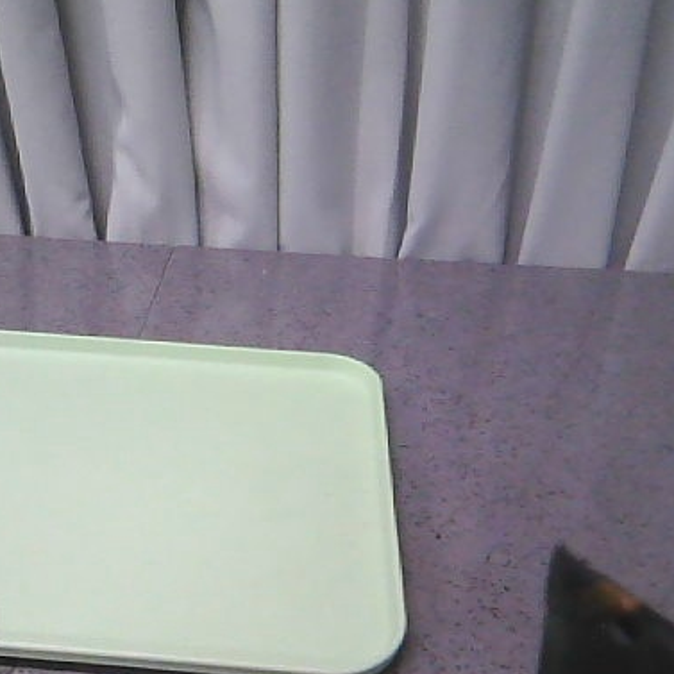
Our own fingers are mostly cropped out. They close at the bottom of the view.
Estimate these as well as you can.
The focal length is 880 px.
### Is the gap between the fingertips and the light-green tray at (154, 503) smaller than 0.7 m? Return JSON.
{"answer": true}

